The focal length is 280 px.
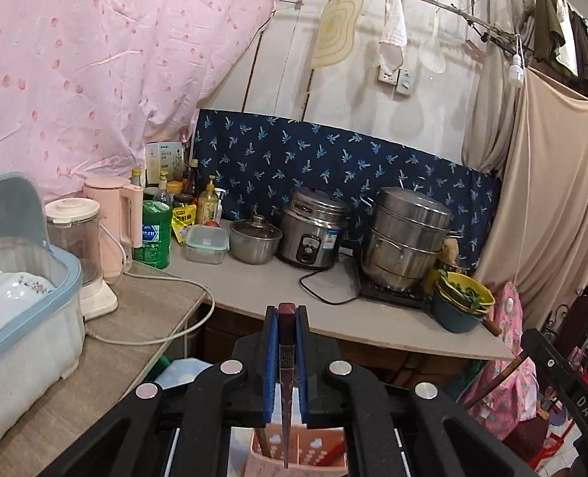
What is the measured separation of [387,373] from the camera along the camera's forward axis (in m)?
0.922

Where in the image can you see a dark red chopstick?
(285, 404)

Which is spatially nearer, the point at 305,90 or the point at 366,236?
the point at 366,236

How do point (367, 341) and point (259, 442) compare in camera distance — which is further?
point (367, 341)

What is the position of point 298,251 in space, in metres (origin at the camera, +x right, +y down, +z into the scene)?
(0.017, 0.047, 0.969)

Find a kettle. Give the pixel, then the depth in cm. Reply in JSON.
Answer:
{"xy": [119, 224], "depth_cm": 57.5}

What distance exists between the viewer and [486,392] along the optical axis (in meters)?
0.726

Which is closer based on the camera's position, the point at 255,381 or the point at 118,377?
the point at 255,381

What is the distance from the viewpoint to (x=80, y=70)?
1.339ft

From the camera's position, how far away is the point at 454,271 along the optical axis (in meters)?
0.953

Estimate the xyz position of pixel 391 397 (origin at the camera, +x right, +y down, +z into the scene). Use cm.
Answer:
(3.0, 4.8, 7.0)

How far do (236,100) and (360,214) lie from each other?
2.580ft

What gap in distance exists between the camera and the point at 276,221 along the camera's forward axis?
1.258 meters

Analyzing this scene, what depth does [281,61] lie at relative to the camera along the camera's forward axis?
43.47 inches

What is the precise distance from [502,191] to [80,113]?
1541 mm

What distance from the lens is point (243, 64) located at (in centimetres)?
111.6

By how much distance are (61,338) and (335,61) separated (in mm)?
1101

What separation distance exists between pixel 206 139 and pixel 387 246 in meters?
0.904

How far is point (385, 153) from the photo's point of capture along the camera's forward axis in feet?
3.572
